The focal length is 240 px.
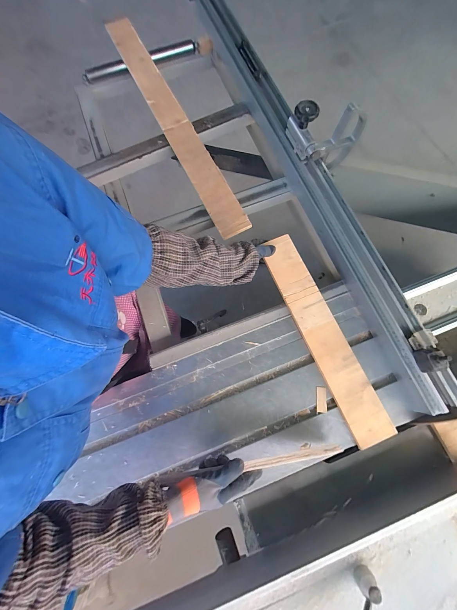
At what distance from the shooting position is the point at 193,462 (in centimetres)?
53.5

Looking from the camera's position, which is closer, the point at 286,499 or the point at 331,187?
the point at 286,499

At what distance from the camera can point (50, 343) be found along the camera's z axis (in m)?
0.123

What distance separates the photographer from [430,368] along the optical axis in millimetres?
468

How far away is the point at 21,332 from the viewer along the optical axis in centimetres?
11.6

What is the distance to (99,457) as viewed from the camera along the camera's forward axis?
517mm

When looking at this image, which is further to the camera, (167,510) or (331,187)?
(331,187)

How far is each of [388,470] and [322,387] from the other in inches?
8.37

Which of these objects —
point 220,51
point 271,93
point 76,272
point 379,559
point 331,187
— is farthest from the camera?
point 220,51

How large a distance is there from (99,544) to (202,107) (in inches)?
54.79

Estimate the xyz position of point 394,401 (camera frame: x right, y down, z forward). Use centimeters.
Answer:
(38.0, 21.9, 53.6)

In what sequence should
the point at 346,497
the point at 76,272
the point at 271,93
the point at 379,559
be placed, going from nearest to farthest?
the point at 76,272, the point at 379,559, the point at 346,497, the point at 271,93

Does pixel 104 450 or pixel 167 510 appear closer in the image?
pixel 167 510

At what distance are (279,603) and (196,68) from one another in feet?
5.101

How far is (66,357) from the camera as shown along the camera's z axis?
0.134 meters

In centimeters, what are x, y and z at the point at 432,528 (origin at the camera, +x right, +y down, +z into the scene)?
(37.6, 41.1, 43.3)

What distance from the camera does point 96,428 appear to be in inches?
21.12

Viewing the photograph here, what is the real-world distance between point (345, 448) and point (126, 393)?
0.505 m

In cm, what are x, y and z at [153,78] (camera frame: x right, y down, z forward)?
(-24.3, -73.7, 76.7)

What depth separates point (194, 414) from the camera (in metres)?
0.544

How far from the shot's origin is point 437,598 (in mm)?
428

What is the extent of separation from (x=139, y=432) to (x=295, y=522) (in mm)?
377

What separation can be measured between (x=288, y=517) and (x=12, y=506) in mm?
494
